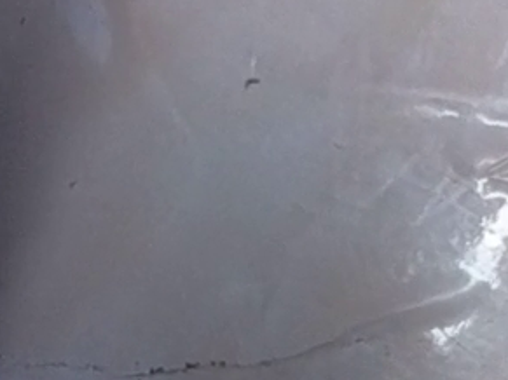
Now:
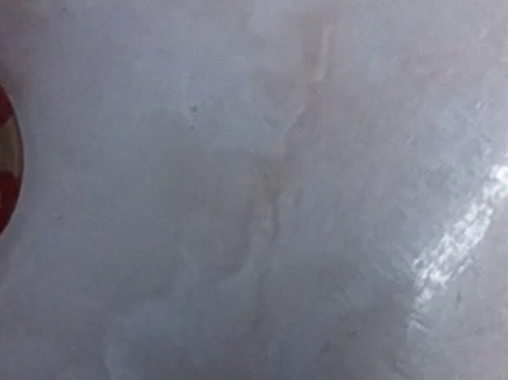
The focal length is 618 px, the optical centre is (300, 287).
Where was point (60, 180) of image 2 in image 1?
out of view
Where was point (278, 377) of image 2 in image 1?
out of view
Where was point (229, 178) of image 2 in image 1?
out of view
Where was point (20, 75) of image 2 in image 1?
out of view
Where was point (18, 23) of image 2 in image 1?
out of view
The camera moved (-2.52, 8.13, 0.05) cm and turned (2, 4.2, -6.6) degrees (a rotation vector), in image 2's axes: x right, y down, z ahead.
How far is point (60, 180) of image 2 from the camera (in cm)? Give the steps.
Match in image 1: out of view, so can't triangulate
Estimated depth ≈ 9.4 cm
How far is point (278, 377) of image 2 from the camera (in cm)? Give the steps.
Match in image 1: out of view, so can't triangulate
Estimated depth ≈ 10.7 cm
